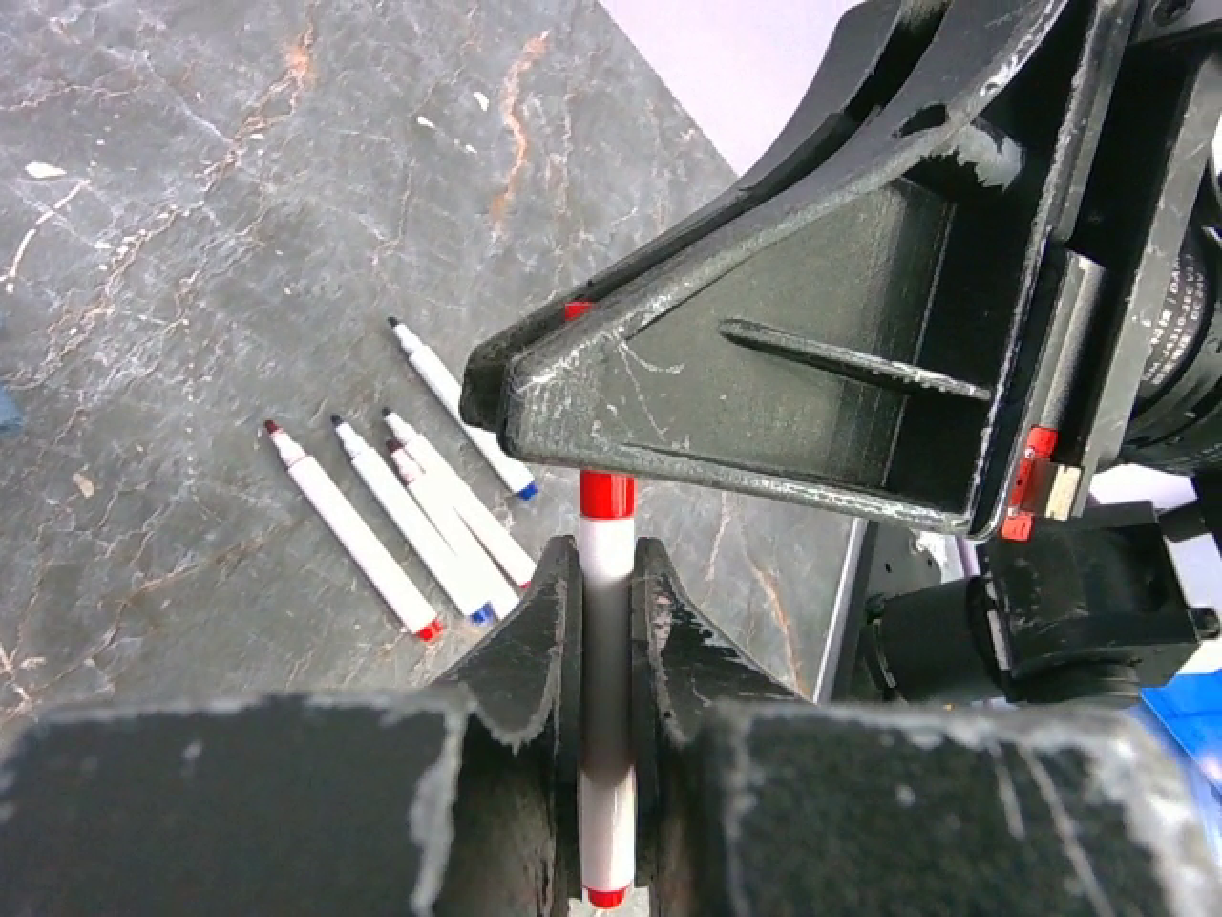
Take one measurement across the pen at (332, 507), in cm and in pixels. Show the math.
True size ≈ 8.8 cm
Opposite edges: (265, 421), (435, 638)
Size in the image = √((435 − 265)² + (638 − 421)²) = 276 px
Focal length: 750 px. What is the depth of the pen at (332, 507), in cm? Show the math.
Distance = focal length × true size / size in the image = 750 × 8.8 / 276 = 23.9 cm
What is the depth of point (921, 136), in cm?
11.2
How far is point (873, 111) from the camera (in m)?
0.140
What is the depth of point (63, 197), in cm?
22.4
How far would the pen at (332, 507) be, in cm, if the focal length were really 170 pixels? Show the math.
Distance = focal length × true size / size in the image = 170 × 8.8 / 276 = 5.4 cm
